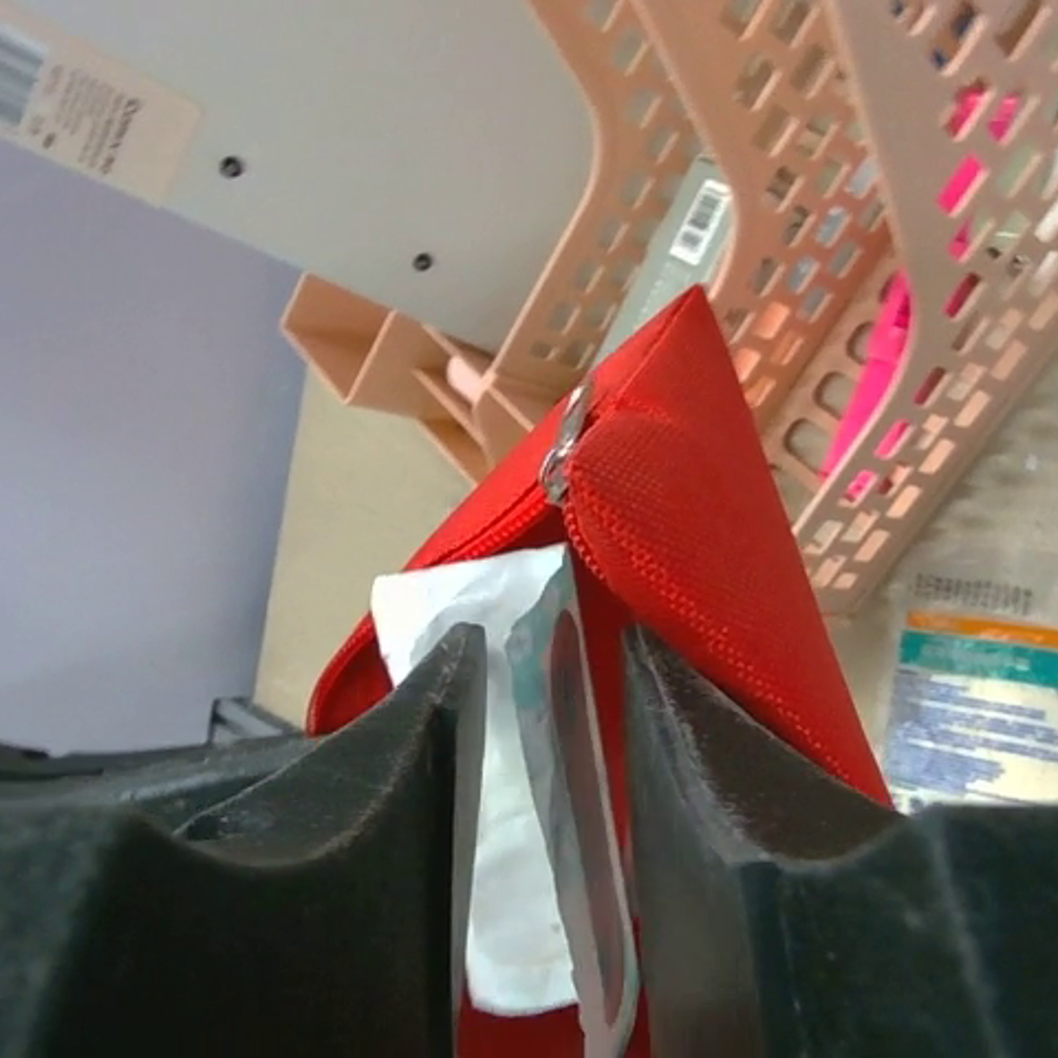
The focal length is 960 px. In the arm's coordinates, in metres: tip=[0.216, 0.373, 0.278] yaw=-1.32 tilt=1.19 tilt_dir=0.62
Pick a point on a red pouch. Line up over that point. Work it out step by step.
Red pouch: at (664, 512)
Where the gripper would land: (551, 642)
Error right in the picture: about 0.018 m
Error up in the picture: about 0.019 m
Picture right, in the arm's axes = (cos(yaw), sin(yaw)) = (cos(-1.32), sin(-1.32)) = (0.248, -0.969)
Picture up, in the arm's axes = (-sin(yaw), cos(yaw)) = (0.969, 0.248)
Move = error right * picture right + error up * picture up = 0.018 * (0.248, -0.969) + 0.019 * (0.969, 0.248) = (0.023, -0.013) m
New position = tip + move = (0.216, 0.373) + (0.023, -0.013) = (0.239, 0.360) m
Distance to move = sqrt(0.023^2 + (-0.013)^2) = 0.026 m
Lined up already (within 0.02 m)? 0.026 >= 0.02, so no
